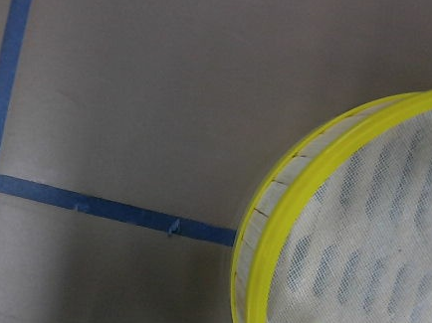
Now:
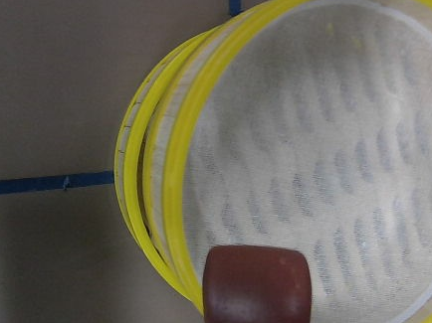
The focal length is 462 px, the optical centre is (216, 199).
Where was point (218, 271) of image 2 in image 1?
moved
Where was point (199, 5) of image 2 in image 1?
[415, 57]
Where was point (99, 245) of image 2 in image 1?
[184, 319]
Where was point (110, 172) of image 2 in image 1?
[233, 232]
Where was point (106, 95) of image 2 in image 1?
[260, 134]
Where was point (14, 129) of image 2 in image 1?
[137, 142]
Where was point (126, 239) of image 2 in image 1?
[222, 322]
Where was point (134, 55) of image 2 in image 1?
[313, 95]
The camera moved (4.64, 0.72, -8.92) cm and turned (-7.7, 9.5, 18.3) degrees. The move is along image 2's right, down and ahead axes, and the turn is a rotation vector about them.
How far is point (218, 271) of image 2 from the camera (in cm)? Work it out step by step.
In image 1: it moved, so can't triangulate
Depth by eye ≈ 13.9 cm
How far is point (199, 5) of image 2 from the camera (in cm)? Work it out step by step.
In image 1: (415, 57)
Lens distortion: small
Without the rotation = (415, 57) rotated by (7.7, -9.5, -18.3) degrees = (276, -50)
Parallax in x = 276 - 199 = 77 px
Pixels from centre = 276 - 216 = 60 px
Depth = (focal length * move right - pixels from centre * move ahead) / parallax = (462 * 4.64 - 60 * (-8.92)) / 77 = (2143.68 - (-535.2)) / 77 = 2678.88 / 77 = 34.8 cm
